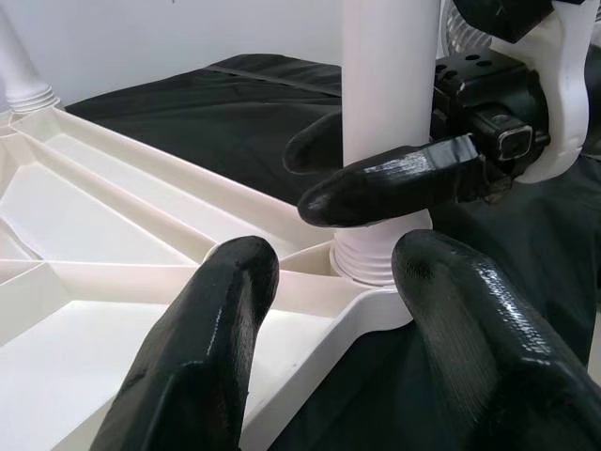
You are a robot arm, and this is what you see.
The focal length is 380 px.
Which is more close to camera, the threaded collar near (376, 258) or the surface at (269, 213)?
The threaded collar near (376, 258) is the nearer one.

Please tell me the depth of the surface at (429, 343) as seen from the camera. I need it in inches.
3.3in from the camera.

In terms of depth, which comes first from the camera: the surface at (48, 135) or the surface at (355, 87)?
The surface at (355, 87) is the nearer one.

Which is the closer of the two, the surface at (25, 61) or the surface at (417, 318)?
I'd say the surface at (417, 318).

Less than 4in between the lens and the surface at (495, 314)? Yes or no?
Yes.

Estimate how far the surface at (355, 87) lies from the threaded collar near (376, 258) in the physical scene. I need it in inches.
Best guess: 2.6in.

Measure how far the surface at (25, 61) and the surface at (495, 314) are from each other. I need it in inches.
Around 20.3in, point to point.

